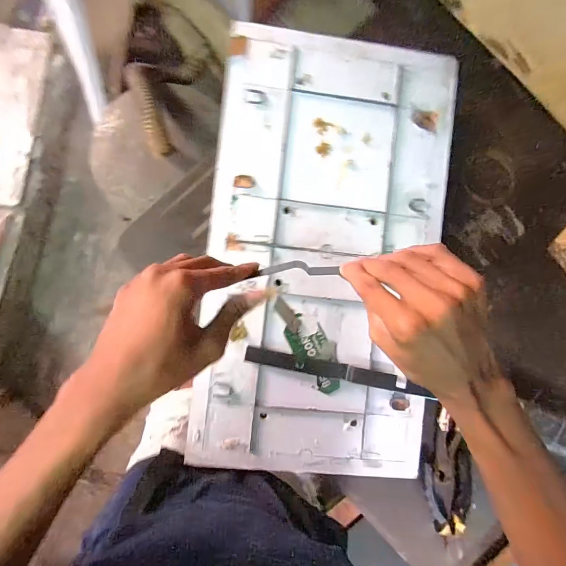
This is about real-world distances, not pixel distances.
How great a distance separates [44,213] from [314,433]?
122.9cm

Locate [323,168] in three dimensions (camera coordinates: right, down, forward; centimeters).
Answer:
(5.9, -16.6, 47.1)

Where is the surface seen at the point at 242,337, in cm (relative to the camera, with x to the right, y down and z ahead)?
(-5.6, 7.6, 45.3)

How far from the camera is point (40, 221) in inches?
45.11

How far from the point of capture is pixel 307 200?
47.1 centimetres

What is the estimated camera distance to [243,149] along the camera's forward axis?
1.515ft

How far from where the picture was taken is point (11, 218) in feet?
3.467

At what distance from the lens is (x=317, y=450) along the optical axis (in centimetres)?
46.3

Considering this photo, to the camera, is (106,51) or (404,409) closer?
(404,409)

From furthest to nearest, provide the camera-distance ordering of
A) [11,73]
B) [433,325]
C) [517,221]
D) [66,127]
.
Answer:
[66,127], [11,73], [517,221], [433,325]

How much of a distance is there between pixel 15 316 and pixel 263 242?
3.687ft

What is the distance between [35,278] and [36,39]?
79.2cm

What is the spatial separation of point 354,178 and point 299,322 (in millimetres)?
225

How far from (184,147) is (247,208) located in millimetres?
532

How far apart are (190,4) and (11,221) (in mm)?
863

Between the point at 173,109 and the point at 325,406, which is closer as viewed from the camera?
the point at 325,406

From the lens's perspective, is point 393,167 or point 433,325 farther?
point 393,167

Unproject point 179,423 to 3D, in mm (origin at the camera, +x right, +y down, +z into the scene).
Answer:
(-164, 223, 511)

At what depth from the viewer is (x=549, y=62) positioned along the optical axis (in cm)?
29.2

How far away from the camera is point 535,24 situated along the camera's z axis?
28.3cm

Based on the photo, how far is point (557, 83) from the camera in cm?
29.8

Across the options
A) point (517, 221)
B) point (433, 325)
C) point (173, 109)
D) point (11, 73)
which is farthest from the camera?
point (11, 73)

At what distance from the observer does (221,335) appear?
0.800ft
